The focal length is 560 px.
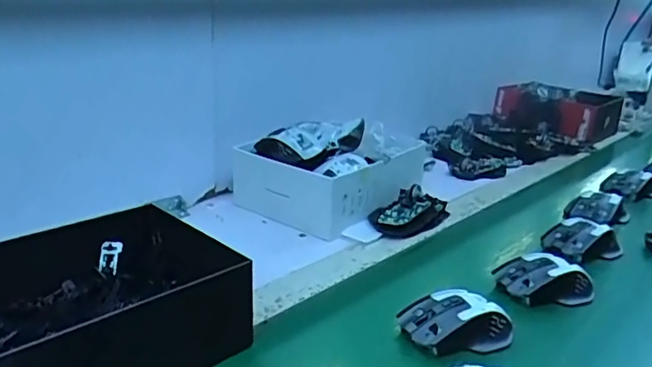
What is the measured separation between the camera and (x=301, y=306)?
58.1 centimetres

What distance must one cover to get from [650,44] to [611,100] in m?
0.99

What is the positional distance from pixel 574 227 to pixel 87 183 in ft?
2.20

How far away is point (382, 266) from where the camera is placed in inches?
26.21

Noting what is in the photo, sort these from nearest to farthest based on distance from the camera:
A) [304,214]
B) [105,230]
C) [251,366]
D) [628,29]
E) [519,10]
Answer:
1. [251,366]
2. [105,230]
3. [304,214]
4. [519,10]
5. [628,29]

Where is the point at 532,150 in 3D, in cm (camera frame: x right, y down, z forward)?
(40.9, -6.5, 110.5)

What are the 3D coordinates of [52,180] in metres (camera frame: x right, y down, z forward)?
(-0.381, -0.005, 0.777)

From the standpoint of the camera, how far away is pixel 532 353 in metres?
0.53

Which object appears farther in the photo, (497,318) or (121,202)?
(121,202)

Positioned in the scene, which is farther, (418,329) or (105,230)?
(105,230)

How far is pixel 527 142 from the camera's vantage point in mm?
1113

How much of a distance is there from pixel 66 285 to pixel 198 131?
32.2 cm

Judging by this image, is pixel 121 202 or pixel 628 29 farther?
pixel 628 29

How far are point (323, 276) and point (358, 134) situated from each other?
0.25 meters

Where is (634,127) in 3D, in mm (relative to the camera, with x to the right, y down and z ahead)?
(742, -135, 1344)

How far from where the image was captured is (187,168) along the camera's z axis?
82.5 cm

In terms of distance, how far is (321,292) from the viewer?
1.989ft

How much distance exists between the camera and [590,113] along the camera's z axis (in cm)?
118.3

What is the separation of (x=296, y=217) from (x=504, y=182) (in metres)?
0.42

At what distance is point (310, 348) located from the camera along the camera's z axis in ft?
1.70

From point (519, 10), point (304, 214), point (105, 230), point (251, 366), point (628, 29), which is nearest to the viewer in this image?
point (251, 366)

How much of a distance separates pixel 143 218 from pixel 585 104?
101.4 cm

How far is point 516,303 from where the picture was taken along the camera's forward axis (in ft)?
1.95
